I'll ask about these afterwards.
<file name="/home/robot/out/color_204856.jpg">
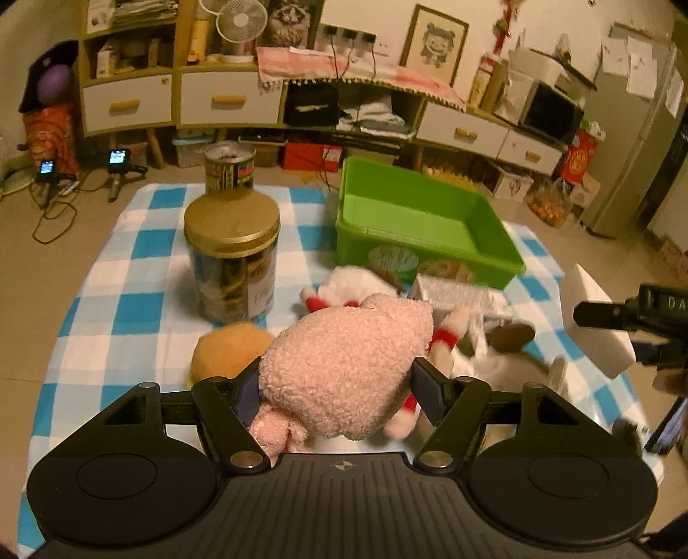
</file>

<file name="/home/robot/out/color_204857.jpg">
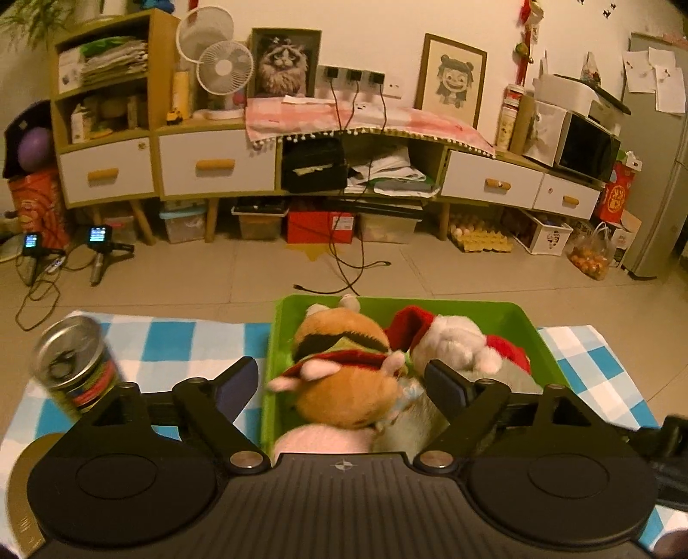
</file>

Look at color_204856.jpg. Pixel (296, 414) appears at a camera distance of 11.8 cm.
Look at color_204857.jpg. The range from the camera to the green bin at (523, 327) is 28.8 cm.
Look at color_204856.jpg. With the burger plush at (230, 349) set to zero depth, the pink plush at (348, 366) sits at -7.4 cm.
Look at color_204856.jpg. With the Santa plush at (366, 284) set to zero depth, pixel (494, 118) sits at 88.9 cm.
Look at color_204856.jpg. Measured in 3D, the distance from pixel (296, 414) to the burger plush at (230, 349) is 9.7 cm.
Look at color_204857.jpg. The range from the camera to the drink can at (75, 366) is 11.5 cm.
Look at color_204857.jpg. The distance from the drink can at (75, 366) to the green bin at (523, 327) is 35.9 cm.
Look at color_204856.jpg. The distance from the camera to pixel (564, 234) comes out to 144.5 cm.
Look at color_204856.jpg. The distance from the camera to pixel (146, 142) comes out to 94.2 cm.
